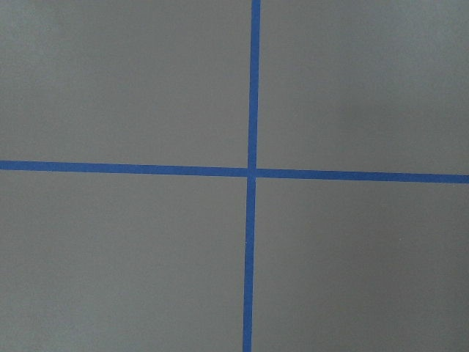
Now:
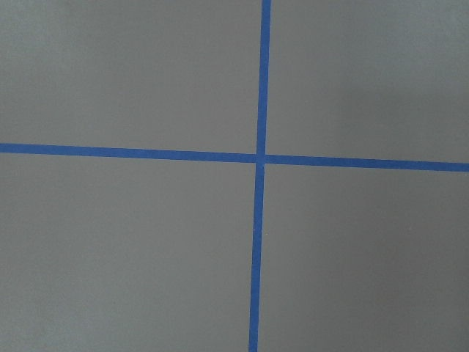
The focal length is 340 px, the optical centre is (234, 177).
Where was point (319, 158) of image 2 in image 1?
[309, 171]
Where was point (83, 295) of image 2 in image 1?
[78, 309]
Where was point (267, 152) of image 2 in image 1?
[258, 166]
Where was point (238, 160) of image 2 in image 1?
[230, 175]
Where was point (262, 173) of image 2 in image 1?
[254, 187]
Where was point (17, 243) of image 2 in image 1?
[13, 258]
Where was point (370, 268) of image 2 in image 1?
[360, 278]
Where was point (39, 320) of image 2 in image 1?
[36, 333]
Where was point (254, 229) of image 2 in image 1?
[246, 242]
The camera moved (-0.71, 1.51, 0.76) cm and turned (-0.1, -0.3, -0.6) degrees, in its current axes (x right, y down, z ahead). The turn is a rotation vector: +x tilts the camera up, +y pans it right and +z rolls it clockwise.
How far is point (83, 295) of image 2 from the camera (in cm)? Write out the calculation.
Same point in image 1: (78, 309)
Lens distortion: small
Corrected for the turn = (78, 309) rotated by (0.1, 0.3, 0.6) degrees = (79, 306)
Shift in y = 306 - 295 = 11 px
Pixels from centre = 306 - 177 = 129 px
Depth = (focal length * move down - pixels from centre * move ahead) / shift = (340 * 1.51 - 129 * 0.76) / 11 = (513.4 - 98.04) / 11 = 415.36 / 11 = 37.8 cm
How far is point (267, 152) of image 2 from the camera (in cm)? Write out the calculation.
Same point in image 1: (258, 166)
Lens distortion: small
Corrected for the turn = (258, 166) rotated by (0.1, 0.3, 0.6) degrees = (260, 166)
Shift in y = 166 - 152 = 14 px
Pixels from centre = 166 - 177 = -11 px
Depth = (focal length * move down - pixels from centre * move ahead) / shift = (340 * 1.51 - (-11) * 0.76) / 14 = (513.4 - (-8.36)) / 14 = 521.76 / 14 = 37.3 cm
